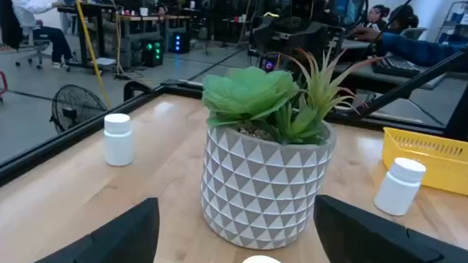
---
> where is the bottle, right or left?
left
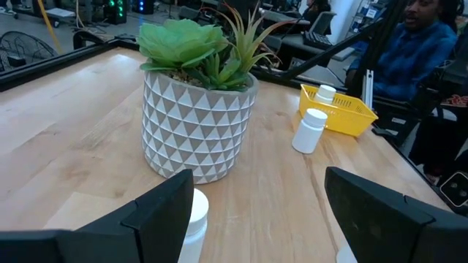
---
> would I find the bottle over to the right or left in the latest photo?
right
